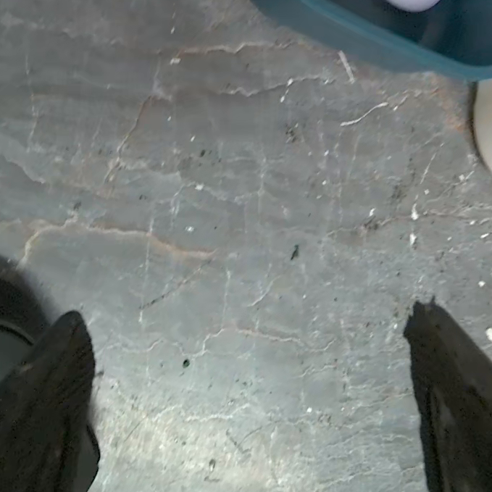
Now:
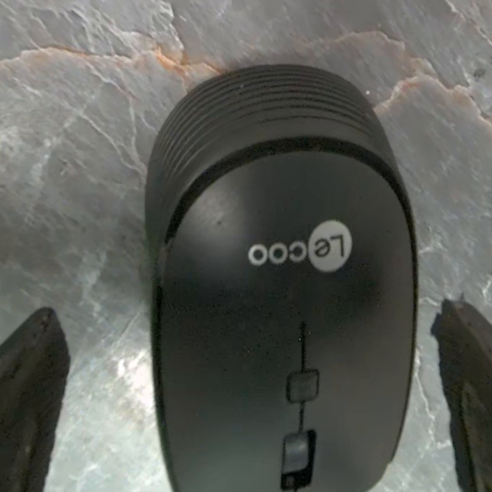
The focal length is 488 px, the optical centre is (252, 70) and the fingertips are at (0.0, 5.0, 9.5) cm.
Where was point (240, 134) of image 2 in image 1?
out of view
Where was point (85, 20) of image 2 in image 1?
out of view
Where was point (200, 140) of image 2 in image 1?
out of view
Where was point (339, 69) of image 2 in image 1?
out of view
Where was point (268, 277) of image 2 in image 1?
out of view
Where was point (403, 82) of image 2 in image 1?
[29, 240]
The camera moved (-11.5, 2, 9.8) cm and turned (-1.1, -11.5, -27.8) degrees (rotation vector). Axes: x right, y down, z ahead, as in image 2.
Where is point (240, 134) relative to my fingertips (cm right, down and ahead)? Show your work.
Match in image 1: out of view, so can't triangulate
Depth ~ 9.7 cm
Right of the camera = (x - centre x) * depth / focal length = (240 - 252) * 9.7 / 488 = -0.2 cm
Down from the camera = (y - centre y) * depth / focal length = (134 - 70) * 9.7 / 488 = 1.3 cm
From the fingertips = (right, down, depth) - fingertips = (-0.2, 1.3, 9.7) - (0.0, 5.0, 9.5) = (-0.2, -3.7, 0.2) cm
Would closing now pinch that exact spot? no
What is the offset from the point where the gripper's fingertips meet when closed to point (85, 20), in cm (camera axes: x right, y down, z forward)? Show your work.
Match in image 1: out of view, so can't triangulate
Depth ~ 11.7 cm
Right of the camera = (x - centre x) * depth / focal length = (85 - 252) * 11.7 / 488 = -4.0 cm
Down from the camera = (y - centre y) * depth / focal length = (20 - 70) * 11.7 / 488 = -1.2 cm
From the fingertips = (right, down, depth) - fingertips = (-4.0, -1.2, 11.7) - (0.0, 5.0, 9.5) = (-4.0, -6.2, 2.2) cm
Would closing now pinch that exact spot? no
